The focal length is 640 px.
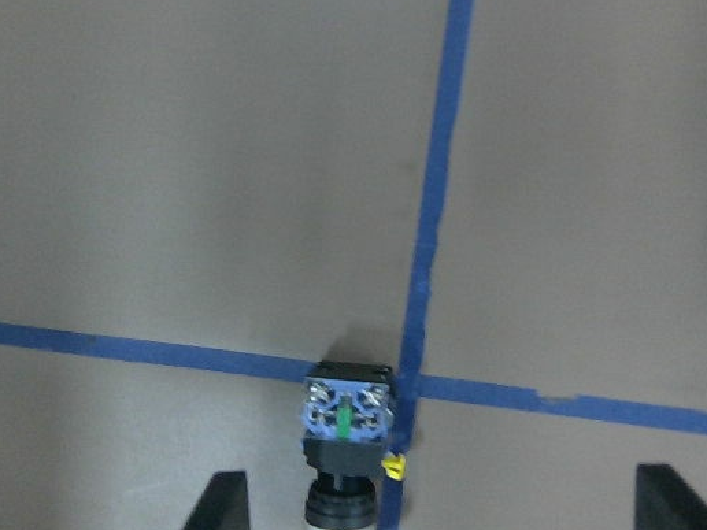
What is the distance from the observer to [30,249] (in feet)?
0.927

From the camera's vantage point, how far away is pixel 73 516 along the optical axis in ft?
0.958

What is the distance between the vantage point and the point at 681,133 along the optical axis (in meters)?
0.244

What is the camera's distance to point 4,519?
0.297 m

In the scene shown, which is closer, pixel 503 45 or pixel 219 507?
pixel 219 507

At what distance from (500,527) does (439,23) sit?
210mm

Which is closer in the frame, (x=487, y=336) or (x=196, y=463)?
(x=487, y=336)

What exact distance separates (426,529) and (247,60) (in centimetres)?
21.1

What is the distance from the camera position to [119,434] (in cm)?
28.5

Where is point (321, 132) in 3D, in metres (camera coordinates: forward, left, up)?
(0.262, 0.013, 0.055)

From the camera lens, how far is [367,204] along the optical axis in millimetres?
262

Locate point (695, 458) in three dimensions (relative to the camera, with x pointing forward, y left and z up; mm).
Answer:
(255, -140, -80)

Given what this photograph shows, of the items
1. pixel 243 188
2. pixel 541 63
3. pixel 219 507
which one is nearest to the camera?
pixel 219 507

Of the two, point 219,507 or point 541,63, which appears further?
point 541,63

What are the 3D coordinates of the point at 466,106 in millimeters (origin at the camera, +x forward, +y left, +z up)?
(253, -46, 64)

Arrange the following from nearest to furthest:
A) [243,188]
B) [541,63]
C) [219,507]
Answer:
[219,507]
[541,63]
[243,188]

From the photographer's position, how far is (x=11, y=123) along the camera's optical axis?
10.96 inches

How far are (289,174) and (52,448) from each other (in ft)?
0.529

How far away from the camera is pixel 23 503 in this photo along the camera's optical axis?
29.4cm

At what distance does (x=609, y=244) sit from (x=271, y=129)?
14.5 centimetres

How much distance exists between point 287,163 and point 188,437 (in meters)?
0.126

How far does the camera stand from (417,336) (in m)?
0.265
